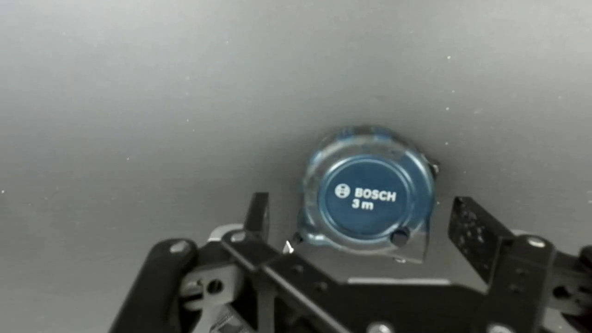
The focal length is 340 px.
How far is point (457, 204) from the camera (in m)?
0.15
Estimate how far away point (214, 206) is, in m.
0.20
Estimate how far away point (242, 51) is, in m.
0.18
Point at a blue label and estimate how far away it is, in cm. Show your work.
Pixel: (364, 193)
Edge pixels: (320, 195), (407, 200)
Apparent size = √((407 - 320)² + (200 - 195)²) = 87 px
Real size ≈ 3.9 cm
Depth = focal length × real size / apparent size = 340 × 3.9 / 87 = 15.2 cm
